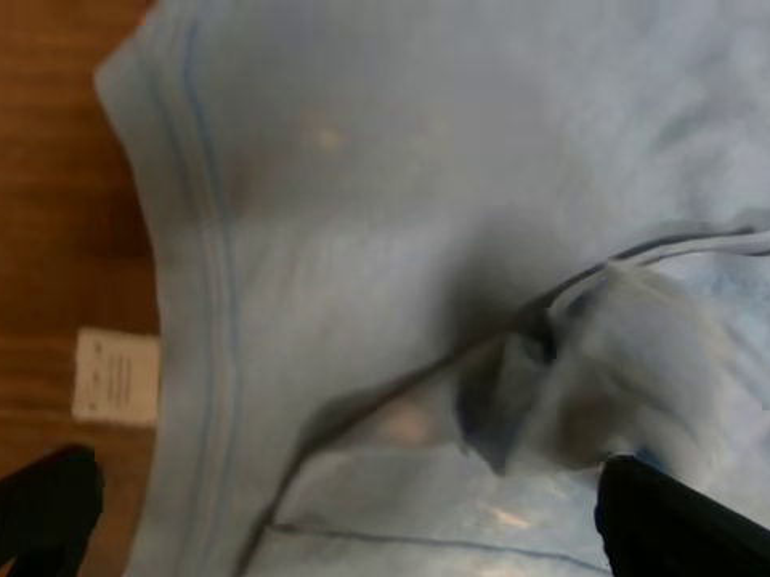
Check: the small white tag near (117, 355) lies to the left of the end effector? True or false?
true
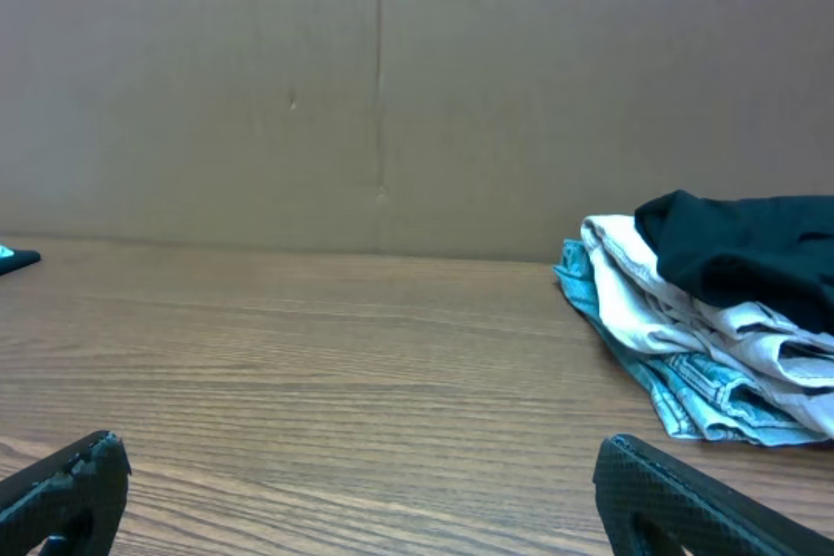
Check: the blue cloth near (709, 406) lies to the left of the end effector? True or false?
false
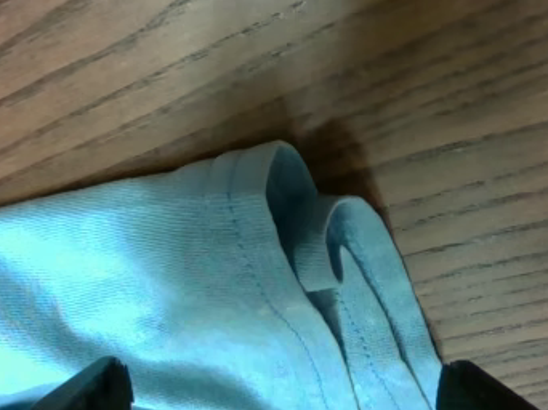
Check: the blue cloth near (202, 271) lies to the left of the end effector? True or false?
true
